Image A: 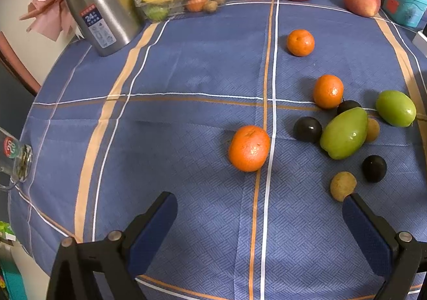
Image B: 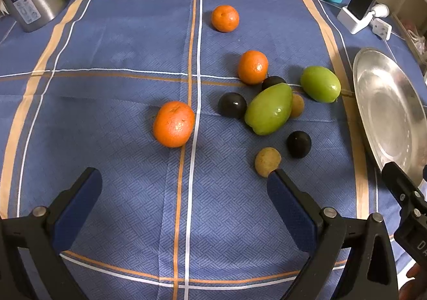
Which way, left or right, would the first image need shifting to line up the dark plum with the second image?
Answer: Left
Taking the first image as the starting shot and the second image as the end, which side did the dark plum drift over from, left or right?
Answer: Right
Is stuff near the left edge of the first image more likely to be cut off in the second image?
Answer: Yes
